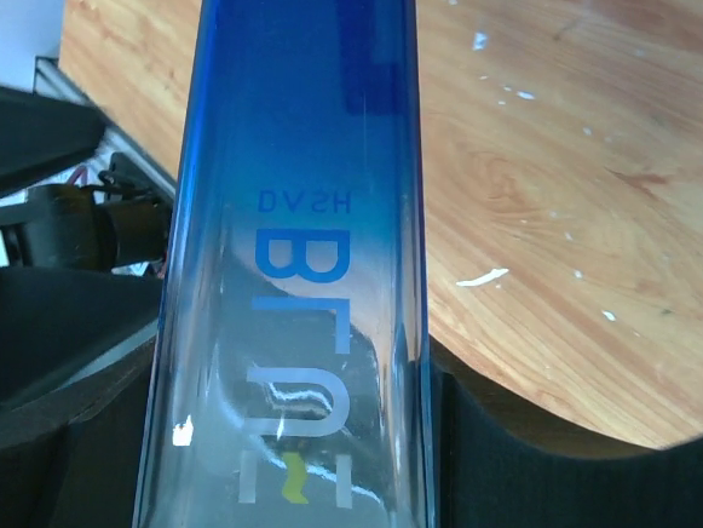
est. distance the spot at (453, 482) to the spot at (110, 114) (cm): 57
lens-to-spot at (518, 252) distance (cm): 31
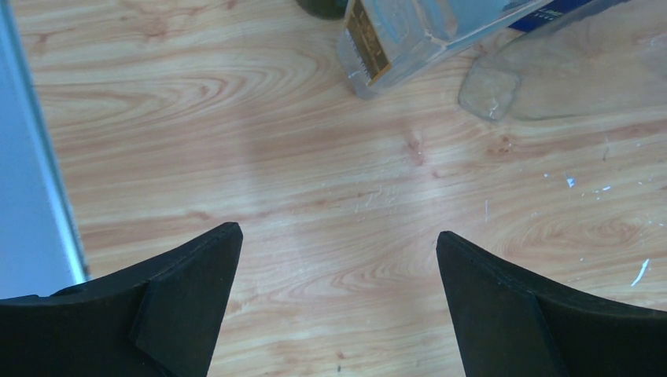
est. distance the spot at (633, 49) to the spot at (538, 62) (cm): 10
lens-to-spot at (633, 49) distance (cm): 33
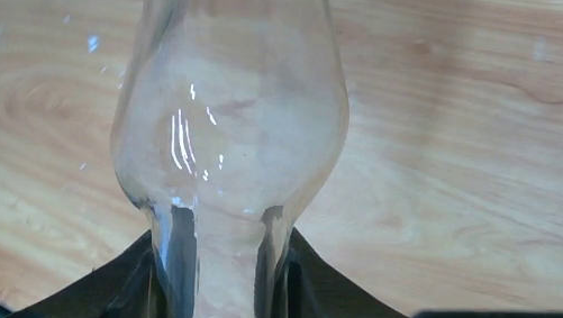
est. distance the spot at (83, 88) to the spot at (37, 157) (cm): 7
lens-to-spot at (368, 183) distance (cm): 27
